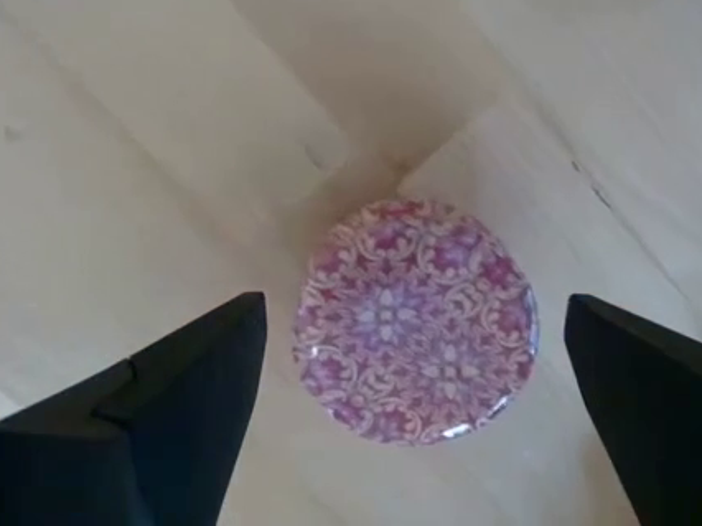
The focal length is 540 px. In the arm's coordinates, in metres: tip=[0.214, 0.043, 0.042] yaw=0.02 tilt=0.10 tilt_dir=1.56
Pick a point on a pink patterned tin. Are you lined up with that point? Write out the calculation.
Pink patterned tin: pixel (417, 319)
Going straight down, the gripper lands at: (416, 286)
Gap right in the picture ≈ 0.001 m
Gap up in the picture ≈ -0.008 m
Picture right, in the arm's axes = (cos(yaw), sin(yaw)) = (cos(0.02), sin(0.02)) = (1.000, 0.020)
Picture up, in the arm's axes = (-sin(yaw), cos(yaw)) = (-0.020, 1.000)
Move = gap right × picture right + gap up × picture up = 0.001 × (1.000, 0.020) + (-0.008) × (-0.020, 1.000) = (0.001, -0.008) m
Target = tip + move = (0.214, 0.043) + (0.001, -0.008) = (0.215, 0.035) m
Length of the move = √(0.001² + (-0.008)²) = 0.008 m
Lined up (within 0.02 m)? 0.008 < 0.02, so yes
